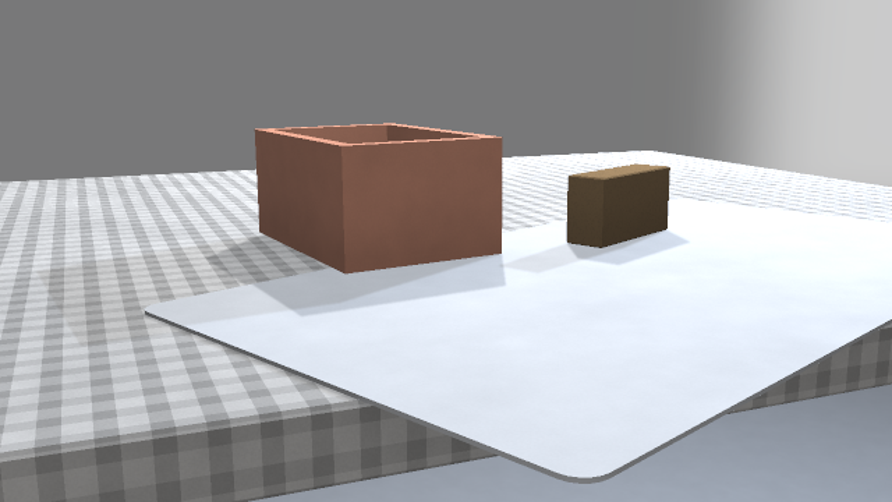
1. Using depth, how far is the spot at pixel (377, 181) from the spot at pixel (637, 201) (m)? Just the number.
0.17
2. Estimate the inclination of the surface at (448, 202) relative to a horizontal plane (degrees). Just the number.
90
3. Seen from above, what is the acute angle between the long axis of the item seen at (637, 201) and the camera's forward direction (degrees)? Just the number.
42
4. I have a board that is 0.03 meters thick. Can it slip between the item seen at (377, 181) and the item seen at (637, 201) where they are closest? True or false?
True.
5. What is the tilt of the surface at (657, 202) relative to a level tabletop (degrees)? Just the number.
90
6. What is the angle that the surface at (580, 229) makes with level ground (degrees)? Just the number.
90
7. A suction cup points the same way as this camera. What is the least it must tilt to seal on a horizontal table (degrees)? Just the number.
78
